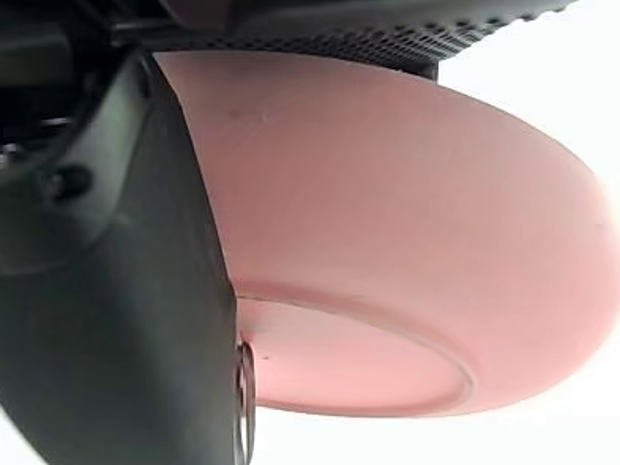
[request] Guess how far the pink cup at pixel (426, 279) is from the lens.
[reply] Approximately 9 cm.
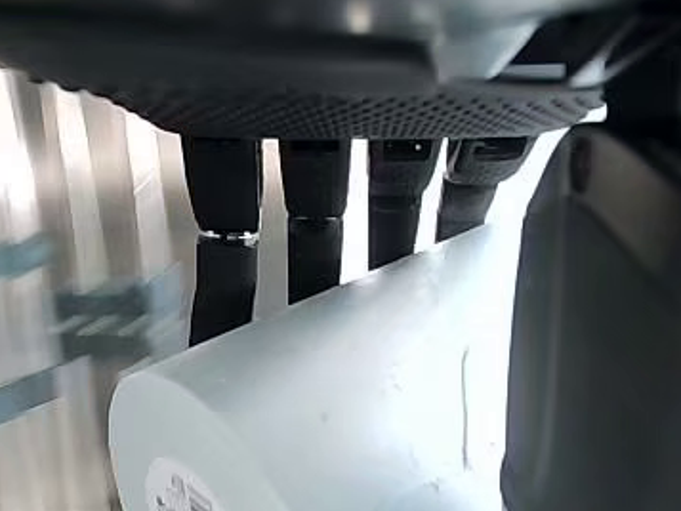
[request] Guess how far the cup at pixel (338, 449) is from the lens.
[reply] Approximately 7 cm.
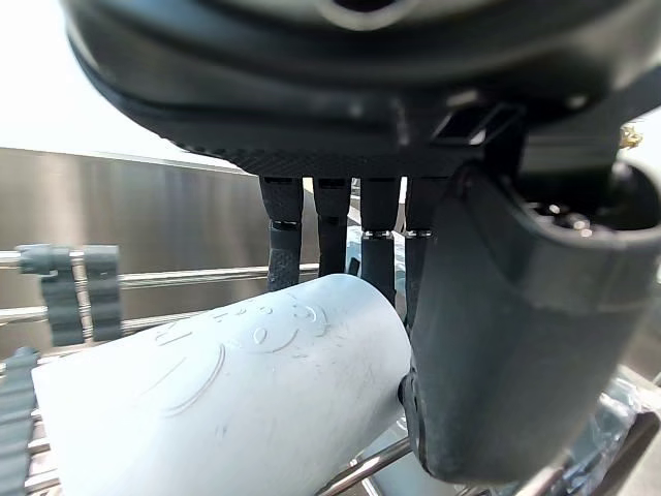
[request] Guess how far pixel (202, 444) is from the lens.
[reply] Approximately 6 cm.
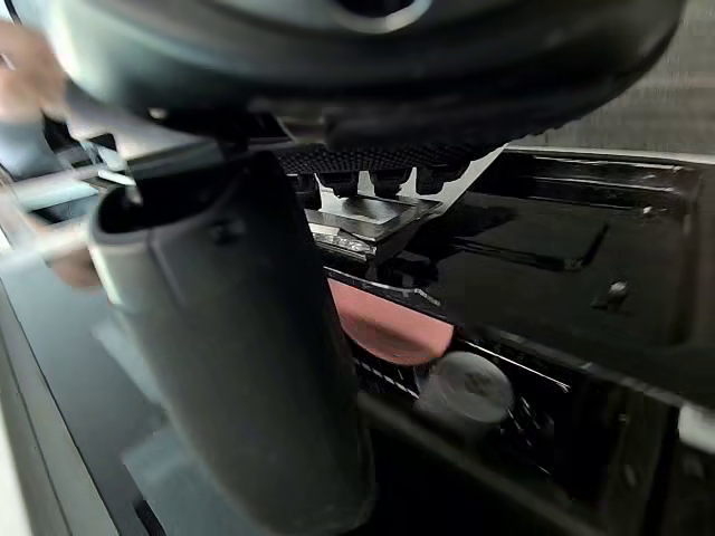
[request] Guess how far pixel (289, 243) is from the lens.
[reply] Approximately 6 cm.
